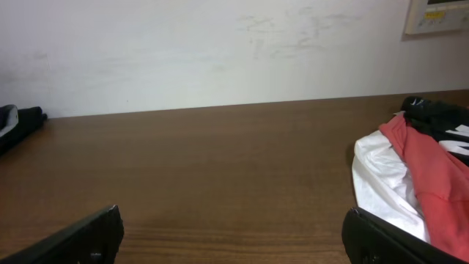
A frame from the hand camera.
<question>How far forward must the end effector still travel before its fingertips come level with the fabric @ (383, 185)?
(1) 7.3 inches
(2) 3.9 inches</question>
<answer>1</answer>
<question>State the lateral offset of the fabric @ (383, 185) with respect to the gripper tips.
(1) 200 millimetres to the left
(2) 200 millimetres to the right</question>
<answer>2</answer>
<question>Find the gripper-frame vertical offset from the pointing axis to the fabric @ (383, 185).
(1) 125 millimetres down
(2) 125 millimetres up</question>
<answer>1</answer>
